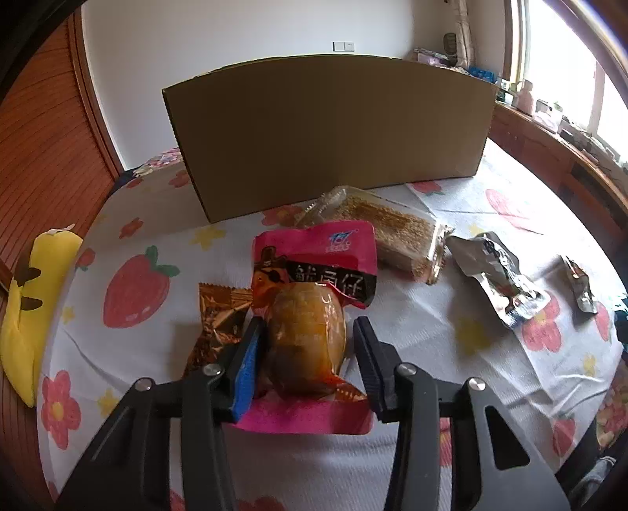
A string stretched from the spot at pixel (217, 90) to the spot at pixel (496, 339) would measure 23.0 centimeters.
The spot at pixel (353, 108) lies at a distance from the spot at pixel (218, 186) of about 11.6 centimeters.
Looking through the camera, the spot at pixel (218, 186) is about 16.9 centimeters away.
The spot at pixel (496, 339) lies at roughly 10.9 centimeters from the camera.
